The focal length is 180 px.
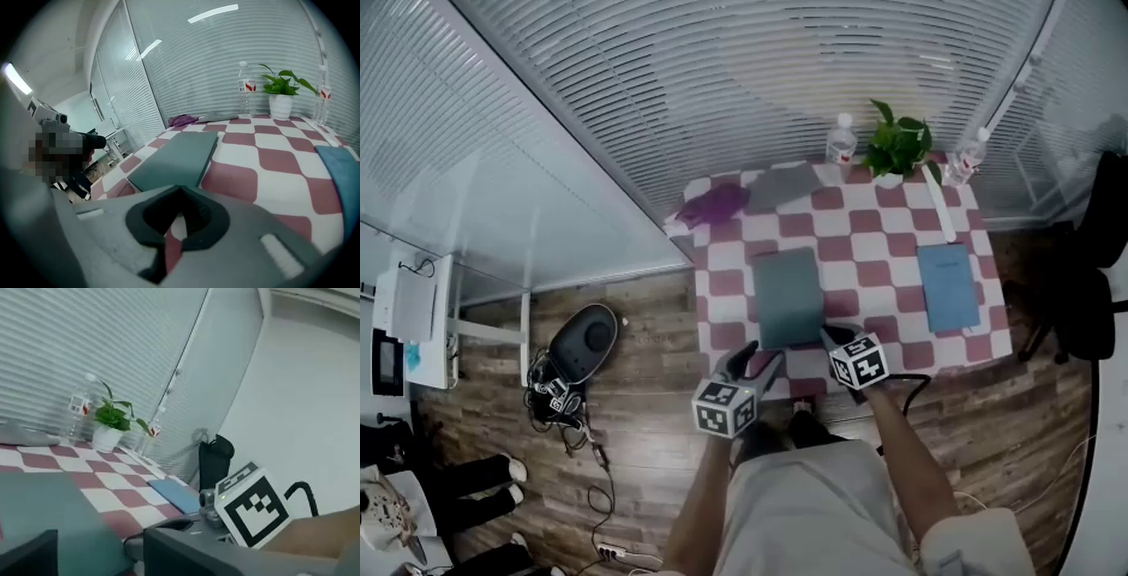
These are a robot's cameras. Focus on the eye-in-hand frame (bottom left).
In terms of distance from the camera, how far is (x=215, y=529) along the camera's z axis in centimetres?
20.0

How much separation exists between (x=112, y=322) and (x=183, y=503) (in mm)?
632

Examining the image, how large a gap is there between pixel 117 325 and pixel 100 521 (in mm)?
628

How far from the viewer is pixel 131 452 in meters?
0.767

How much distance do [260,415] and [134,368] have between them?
4.902 ft

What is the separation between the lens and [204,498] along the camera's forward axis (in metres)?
0.241

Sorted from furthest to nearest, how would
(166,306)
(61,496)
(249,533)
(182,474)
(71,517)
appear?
(182,474) > (166,306) > (61,496) > (71,517) > (249,533)

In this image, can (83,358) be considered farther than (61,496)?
Yes

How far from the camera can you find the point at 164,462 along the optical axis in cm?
129.4

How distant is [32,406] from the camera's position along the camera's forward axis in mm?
427

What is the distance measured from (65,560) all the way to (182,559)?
0.170 meters

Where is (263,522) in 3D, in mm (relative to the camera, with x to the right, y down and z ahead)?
(87, 85, 178)

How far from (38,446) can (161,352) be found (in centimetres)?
67.0

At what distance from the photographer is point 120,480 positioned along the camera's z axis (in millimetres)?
454

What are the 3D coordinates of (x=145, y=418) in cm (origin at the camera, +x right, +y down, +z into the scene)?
(-16.9, -6.8, 90.9)

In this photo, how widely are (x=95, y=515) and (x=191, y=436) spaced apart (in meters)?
1.261

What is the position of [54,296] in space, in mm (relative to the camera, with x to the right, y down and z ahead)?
(-307, -400, 366)

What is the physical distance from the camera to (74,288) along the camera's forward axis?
401 millimetres

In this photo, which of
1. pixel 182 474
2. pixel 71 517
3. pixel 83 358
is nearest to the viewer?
pixel 71 517

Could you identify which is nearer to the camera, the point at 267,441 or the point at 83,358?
the point at 83,358

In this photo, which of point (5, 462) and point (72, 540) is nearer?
point (72, 540)

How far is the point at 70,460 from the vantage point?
0.394 meters

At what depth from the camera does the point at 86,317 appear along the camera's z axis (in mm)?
471
